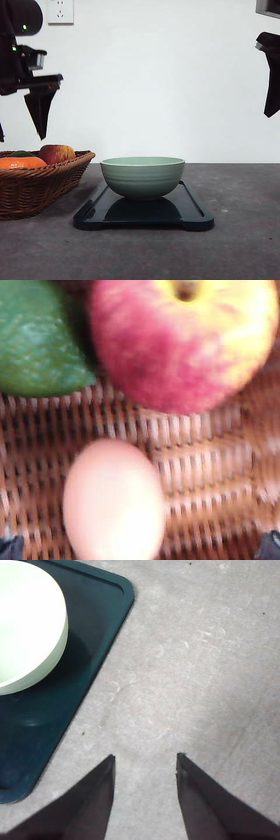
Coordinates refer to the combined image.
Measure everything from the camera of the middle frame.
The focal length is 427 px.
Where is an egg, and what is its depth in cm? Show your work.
Position in the image: (113, 508)
Endpoints: (62, 511), (163, 511)
Size in the image = 163 - 62 = 101 px
True size ~ 4.2 cm
Distance from the camera = focal length * true size / size in the image = 427 * 4.2 / 101 = 17.8 cm
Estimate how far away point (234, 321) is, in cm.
14.3
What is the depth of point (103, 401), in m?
0.212
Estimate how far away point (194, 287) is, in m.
0.144
